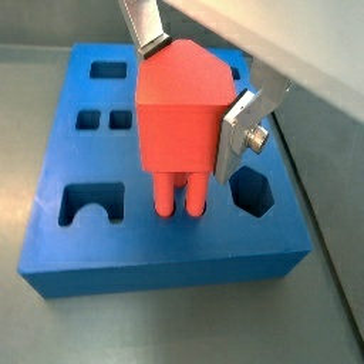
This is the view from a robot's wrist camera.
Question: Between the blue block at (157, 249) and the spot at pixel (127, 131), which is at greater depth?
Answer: the spot at pixel (127, 131)

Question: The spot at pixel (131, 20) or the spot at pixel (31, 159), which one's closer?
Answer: the spot at pixel (131, 20)

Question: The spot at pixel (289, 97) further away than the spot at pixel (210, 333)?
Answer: yep

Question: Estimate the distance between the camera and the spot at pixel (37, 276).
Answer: about 0.160 m

